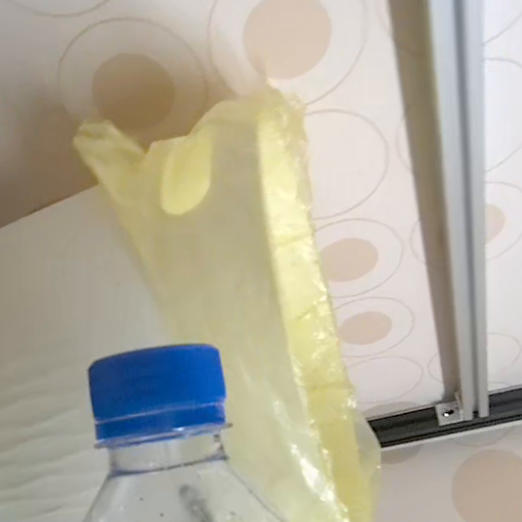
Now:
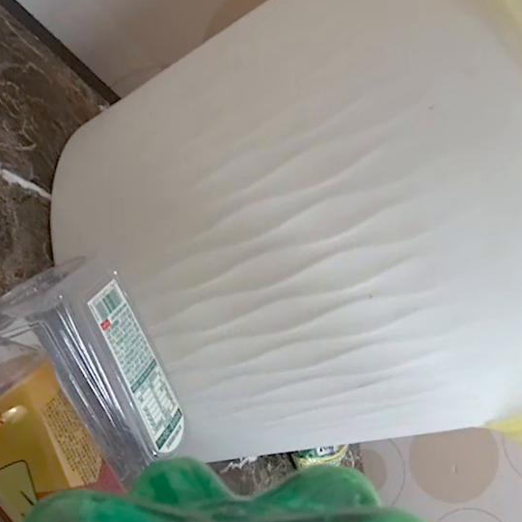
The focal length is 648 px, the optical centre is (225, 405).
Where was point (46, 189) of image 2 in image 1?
out of view
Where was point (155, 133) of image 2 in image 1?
out of view
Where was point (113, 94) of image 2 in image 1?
out of view
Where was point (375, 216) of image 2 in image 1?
[53, 373]
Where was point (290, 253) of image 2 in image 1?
out of view
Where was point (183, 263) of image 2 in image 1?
out of view
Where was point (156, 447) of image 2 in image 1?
out of view
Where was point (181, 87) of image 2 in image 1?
out of view
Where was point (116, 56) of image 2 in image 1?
out of view
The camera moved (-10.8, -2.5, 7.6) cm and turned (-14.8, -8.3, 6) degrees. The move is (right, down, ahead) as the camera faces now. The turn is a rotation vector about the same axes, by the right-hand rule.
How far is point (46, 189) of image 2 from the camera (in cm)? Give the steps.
Match in image 1: out of view, so can't triangulate
Depth by eye ≈ 35.4 cm
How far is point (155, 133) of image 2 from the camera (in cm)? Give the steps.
Match in image 1: out of view, so can't triangulate
Depth by eye ≈ 31.8 cm
